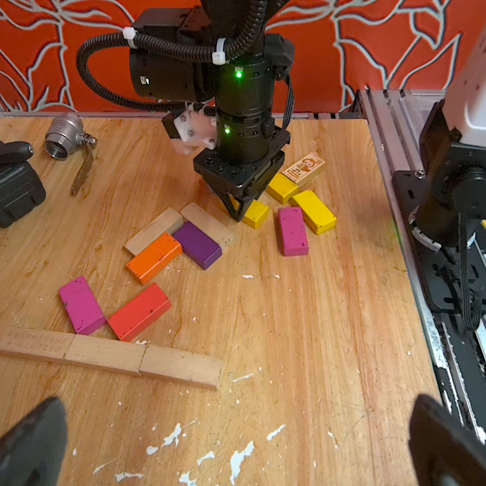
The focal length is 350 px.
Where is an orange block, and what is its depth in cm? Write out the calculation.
Position in the image: (164, 250)
Opposite edges: (135, 275), (175, 240)
Apparent size = sqrt((175 - 135)^2 + (275 - 240)^2) = 53 px
True size: about 6.0 cm
Depth = focal length * true size / apparent size = 350 * 6.0 / 53 = 39.6 cm
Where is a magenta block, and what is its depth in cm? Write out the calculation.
Position in the image: (294, 241)
Opposite edges: (290, 207), (295, 255)
Apparent size = sqrt((295 - 290)^2 + (255 - 207)^2) = 48 px
True size: about 6.1 cm
Depth = focal length * true size / apparent size = 350 * 6.1 / 48 = 44.5 cm
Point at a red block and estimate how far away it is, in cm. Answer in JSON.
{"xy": [143, 310], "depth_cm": 36.3}
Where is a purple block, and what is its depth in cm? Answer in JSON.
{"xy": [78, 299], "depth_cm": 37.4}
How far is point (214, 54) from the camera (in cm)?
27.7
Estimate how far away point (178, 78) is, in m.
0.307
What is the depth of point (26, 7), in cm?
58.4
